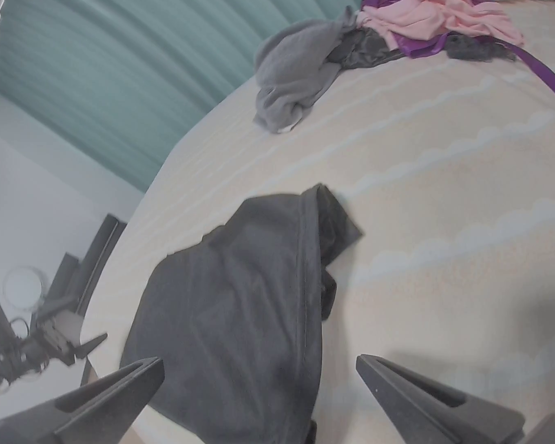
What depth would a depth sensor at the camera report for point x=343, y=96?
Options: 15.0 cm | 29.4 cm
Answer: 29.4 cm
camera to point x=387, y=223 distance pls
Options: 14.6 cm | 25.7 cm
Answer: 14.6 cm
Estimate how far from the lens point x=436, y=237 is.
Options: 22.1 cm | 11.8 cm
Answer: 11.8 cm
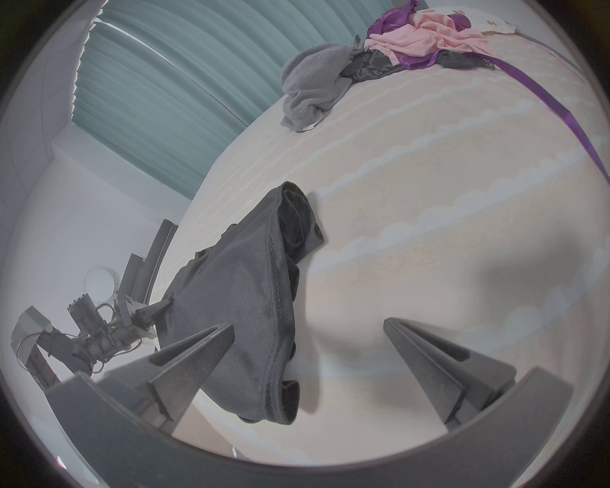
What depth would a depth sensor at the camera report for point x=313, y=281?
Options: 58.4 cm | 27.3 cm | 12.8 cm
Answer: 12.8 cm
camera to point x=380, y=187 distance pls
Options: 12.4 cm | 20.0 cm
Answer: 12.4 cm
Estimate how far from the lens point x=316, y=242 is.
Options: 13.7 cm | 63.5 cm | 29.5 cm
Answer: 13.7 cm
